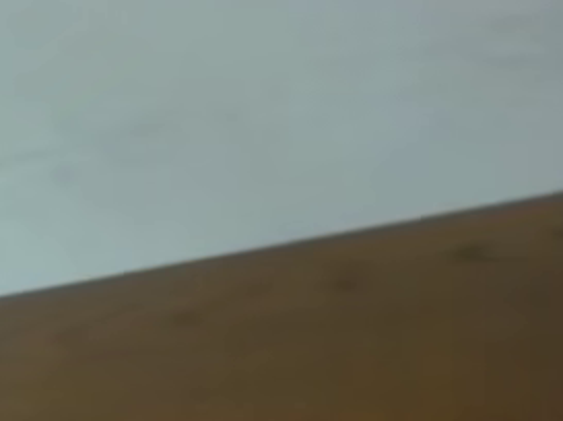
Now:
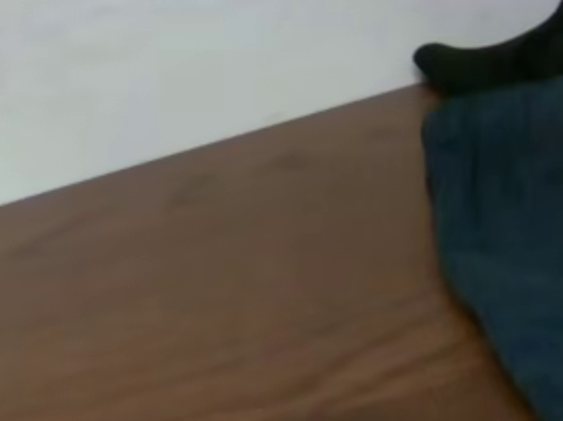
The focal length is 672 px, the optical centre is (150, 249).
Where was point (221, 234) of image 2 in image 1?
[387, 325]
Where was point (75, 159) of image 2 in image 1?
[238, 231]
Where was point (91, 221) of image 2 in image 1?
[251, 295]
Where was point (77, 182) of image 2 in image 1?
[238, 253]
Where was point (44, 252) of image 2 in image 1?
[202, 320]
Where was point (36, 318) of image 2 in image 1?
[193, 387]
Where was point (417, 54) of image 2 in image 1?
out of view
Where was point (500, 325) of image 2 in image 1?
out of view
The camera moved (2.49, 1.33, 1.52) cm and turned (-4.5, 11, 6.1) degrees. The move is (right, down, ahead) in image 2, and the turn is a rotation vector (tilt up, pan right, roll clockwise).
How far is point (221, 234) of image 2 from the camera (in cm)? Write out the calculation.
Same point in image 1: (387, 325)
Lens distortion: small
With the camera's turn undone = (387, 325) rotated by (4.5, -11, -6.1) degrees = (253, 252)
Parallax in x = 253 - 221 = 32 px
Pixels from centre = 253 - 150 = 103 px
Depth = (focal length * move right - pixels from centre * move ahead) / parallax = (672 * 2.49 - 103 * 1.52) / 32 = (1673.28 - 156.56) / 32 = 1516.72 / 32 = 47.4 cm
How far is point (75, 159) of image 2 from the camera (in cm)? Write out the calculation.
Same point in image 1: (238, 231)
Lens distortion: small
With the camera's turn undone = (238, 231) rotated by (4.5, -11, -6.1) degrees = (104, 176)
Parallax in x = 104 - 75 = 29 px
Pixels from centre = 104 - 150 = -46 px
Depth = (focal length * move right - pixels from centre * move ahead) / parallax = (672 * 2.49 - (-46) * 1.52) / 29 = (1673.28 - (-69.92)) / 29 = 1743.2 / 29 = 60.1 cm
